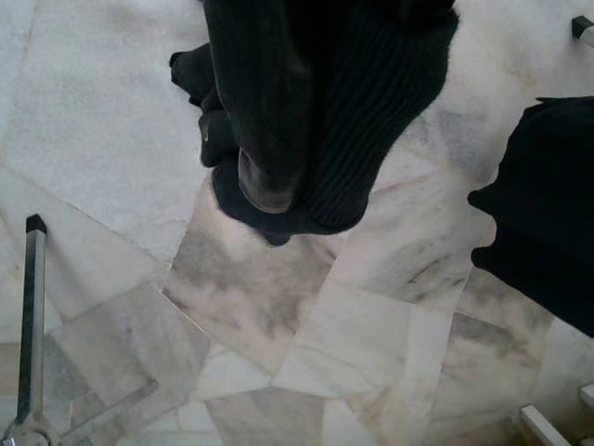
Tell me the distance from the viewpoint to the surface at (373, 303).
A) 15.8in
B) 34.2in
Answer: B)
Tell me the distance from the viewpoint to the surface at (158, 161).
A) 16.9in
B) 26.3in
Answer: B)
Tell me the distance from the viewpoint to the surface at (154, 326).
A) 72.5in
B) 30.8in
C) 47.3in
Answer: B)
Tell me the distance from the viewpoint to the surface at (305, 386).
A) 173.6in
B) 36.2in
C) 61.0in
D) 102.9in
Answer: B)
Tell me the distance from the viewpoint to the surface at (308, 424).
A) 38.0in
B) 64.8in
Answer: A)
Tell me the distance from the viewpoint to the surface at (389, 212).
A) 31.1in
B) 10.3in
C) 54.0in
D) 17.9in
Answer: A)
